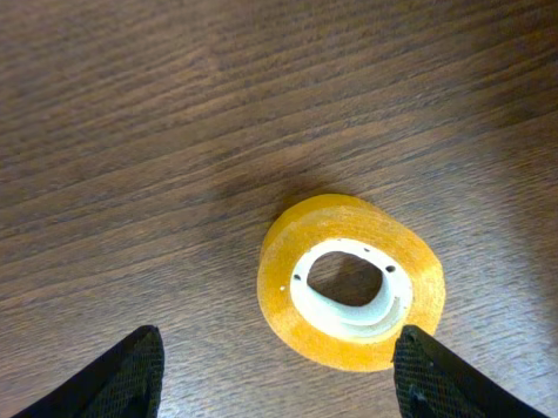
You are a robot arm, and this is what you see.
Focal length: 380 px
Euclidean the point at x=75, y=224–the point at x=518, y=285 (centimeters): 15.6
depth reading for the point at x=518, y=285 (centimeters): 13.4
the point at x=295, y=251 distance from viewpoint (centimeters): 11.1
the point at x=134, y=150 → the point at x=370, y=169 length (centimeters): 7.7
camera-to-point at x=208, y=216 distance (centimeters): 12.9
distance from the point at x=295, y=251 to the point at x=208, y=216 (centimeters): 3.5
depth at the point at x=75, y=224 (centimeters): 12.9
